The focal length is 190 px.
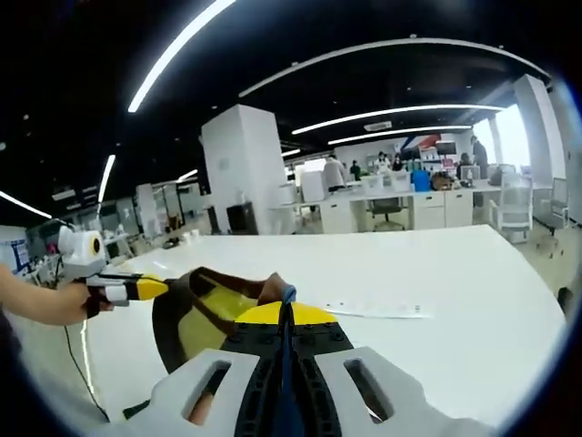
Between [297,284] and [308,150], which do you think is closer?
[297,284]

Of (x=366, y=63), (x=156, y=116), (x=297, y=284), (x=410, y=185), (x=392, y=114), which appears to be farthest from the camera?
(x=392, y=114)

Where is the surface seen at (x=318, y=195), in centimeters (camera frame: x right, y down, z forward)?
(40.9, -30.7, 247.6)

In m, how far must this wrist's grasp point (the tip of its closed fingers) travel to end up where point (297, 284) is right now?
0.494

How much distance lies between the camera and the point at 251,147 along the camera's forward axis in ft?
9.503

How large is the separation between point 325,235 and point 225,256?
559 millimetres

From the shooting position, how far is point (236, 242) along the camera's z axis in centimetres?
123.9

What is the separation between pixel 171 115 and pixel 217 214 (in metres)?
2.117

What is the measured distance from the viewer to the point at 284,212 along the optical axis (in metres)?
3.415

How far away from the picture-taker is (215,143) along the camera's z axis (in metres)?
3.080

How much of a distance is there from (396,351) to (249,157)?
9.743ft

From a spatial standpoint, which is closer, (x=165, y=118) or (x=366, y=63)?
(x=366, y=63)

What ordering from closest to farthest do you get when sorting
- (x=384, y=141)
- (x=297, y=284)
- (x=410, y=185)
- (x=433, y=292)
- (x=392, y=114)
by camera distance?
1. (x=433, y=292)
2. (x=297, y=284)
3. (x=410, y=185)
4. (x=392, y=114)
5. (x=384, y=141)

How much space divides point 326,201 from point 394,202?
134.9 cm

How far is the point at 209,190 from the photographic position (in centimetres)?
346.5

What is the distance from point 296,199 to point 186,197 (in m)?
4.705

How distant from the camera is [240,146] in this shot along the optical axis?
9.305 feet

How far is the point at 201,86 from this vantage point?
2220 mm

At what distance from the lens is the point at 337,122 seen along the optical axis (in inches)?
180.75

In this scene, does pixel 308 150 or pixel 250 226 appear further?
pixel 308 150

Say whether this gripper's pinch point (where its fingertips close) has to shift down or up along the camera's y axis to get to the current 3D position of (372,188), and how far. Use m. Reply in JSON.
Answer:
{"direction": "up", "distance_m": 0.419}

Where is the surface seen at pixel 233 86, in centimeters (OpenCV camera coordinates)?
(-87.1, -212.8, 249.2)

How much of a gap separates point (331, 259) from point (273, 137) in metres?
3.177

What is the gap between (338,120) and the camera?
4.468 meters

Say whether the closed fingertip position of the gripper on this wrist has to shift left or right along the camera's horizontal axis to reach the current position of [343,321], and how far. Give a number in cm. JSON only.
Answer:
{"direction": "right", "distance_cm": 11.7}

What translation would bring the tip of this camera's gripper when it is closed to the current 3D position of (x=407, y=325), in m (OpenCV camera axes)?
(0.243, 0.170, 0.174)

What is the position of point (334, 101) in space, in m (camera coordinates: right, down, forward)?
(1.038, -2.598, 3.611)
